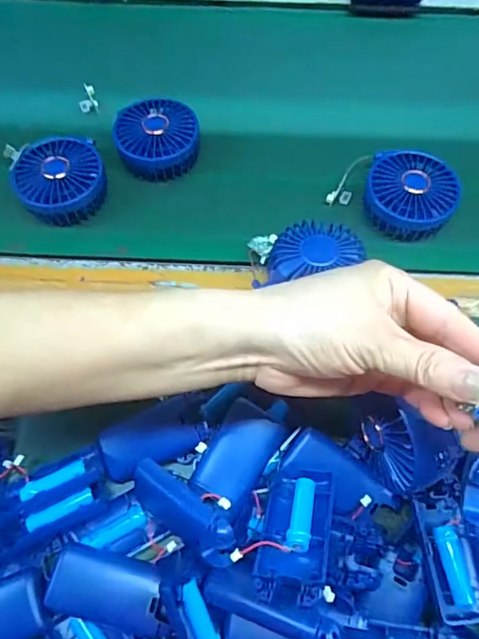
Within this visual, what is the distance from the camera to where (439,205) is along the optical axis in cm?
47.2

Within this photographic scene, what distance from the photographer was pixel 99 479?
0.379 m

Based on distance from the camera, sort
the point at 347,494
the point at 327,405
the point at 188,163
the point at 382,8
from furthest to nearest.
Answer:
1. the point at 382,8
2. the point at 188,163
3. the point at 327,405
4. the point at 347,494

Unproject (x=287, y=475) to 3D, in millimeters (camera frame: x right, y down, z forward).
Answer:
(35, 115, 372)

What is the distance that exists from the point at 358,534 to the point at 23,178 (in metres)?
0.422

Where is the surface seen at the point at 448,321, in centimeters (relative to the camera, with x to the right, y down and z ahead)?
(10.3, 0.1, 24.9)

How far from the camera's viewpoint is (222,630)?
1.123 feet

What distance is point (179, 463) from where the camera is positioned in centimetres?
40.0

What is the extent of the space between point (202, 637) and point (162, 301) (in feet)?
0.756

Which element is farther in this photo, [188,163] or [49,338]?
[188,163]

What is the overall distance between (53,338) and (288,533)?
19.4 centimetres

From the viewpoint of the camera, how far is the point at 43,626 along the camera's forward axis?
1.121ft

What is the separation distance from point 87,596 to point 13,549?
6.2 cm

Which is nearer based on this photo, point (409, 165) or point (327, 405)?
point (327, 405)

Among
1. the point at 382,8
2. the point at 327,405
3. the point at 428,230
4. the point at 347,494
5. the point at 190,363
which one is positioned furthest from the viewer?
the point at 382,8

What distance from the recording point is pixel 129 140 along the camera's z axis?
1.653 feet

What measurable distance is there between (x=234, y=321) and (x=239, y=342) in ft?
0.038

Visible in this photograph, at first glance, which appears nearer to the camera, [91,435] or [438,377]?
[438,377]

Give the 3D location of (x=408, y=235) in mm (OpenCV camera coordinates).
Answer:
(162, -80, 487)

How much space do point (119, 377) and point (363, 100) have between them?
1.930 ft

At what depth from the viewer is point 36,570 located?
0.360m

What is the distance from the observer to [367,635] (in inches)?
13.36

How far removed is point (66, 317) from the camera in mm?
268
